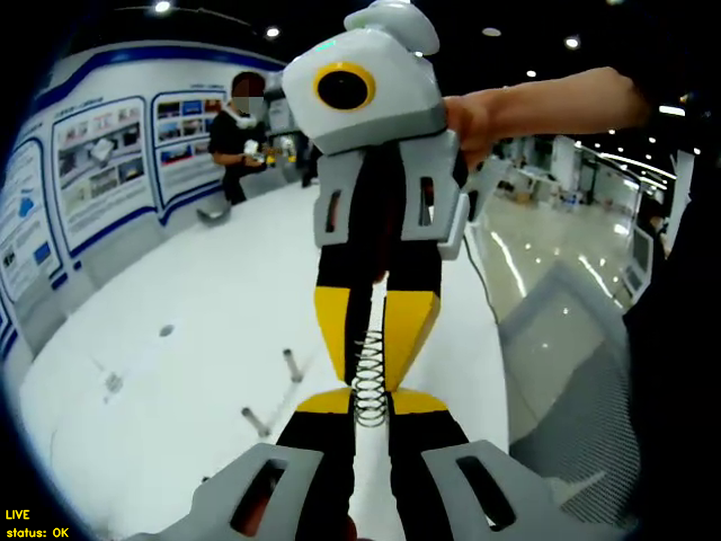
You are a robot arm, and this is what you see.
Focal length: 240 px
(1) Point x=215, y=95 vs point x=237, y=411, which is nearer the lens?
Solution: Point x=237, y=411
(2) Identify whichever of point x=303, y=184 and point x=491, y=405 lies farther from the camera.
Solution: Point x=303, y=184
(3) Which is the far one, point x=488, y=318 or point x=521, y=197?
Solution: Point x=521, y=197
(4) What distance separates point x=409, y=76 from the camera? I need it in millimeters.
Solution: About 75 mm
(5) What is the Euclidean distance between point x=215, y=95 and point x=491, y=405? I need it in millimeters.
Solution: About 3018 mm
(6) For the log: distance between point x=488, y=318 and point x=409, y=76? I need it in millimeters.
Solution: About 409 mm
